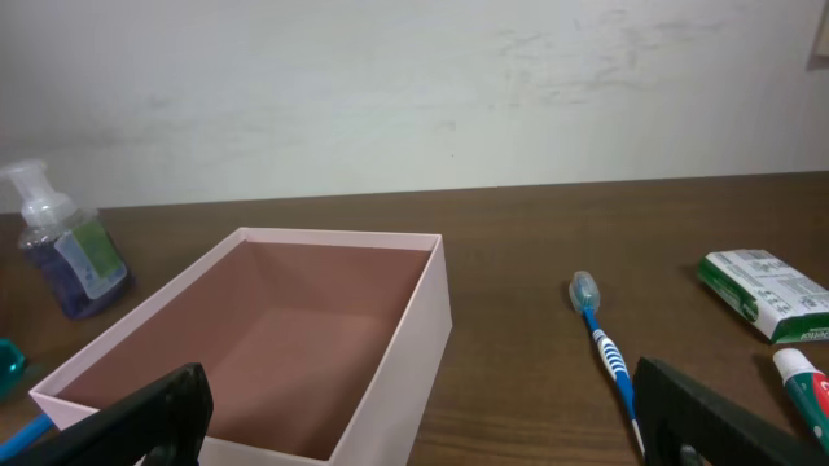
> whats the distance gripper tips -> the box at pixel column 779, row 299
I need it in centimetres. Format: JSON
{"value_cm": 34.1}
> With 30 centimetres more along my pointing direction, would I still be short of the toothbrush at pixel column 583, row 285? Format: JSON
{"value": false}
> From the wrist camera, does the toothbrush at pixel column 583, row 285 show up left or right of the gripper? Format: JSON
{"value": "right"}
